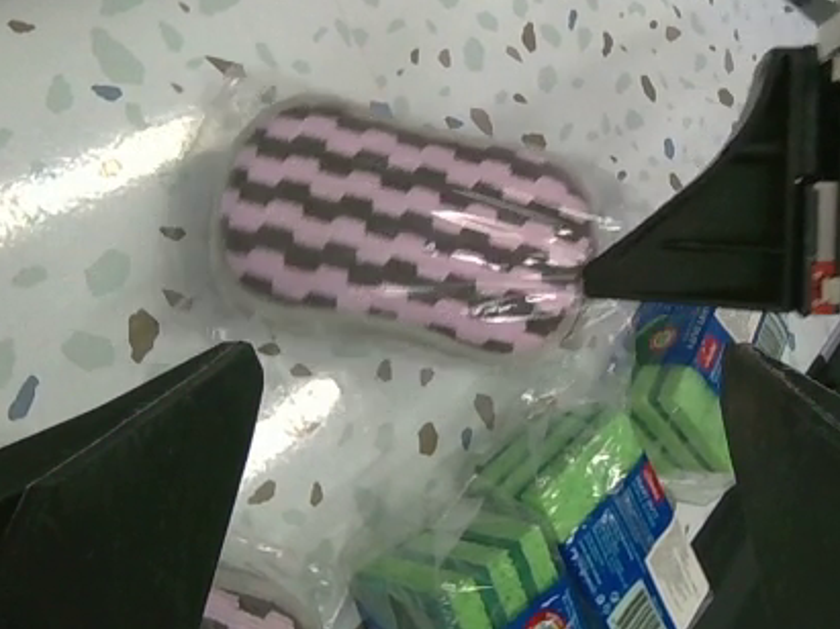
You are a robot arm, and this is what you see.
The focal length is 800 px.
[request] If the green packs seen at (x=550, y=568) started tipping sideways toward the held sponge seen at (x=405, y=225), which side of the green packs seen at (x=550, y=568), left or right as the camera sees it, would need a brace?
[1] right
[2] left
[reply] [2]
[request] Using screen coordinates where y increases downward, is the dy needed to move a cursor from the held sponge seen at (x=405, y=225) to the green packs seen at (x=550, y=568) positive or negative?
[1] positive
[2] negative
[reply] [1]
[request] Listing the green packs seen at (x=550, y=568) and the held sponge seen at (x=405, y=225) by position from left to right, someone accidentally reversed the order. Which ended up first, the held sponge seen at (x=405, y=225) or the green packs seen at (x=550, y=568)?
[1] the green packs
[2] the held sponge
[reply] [1]
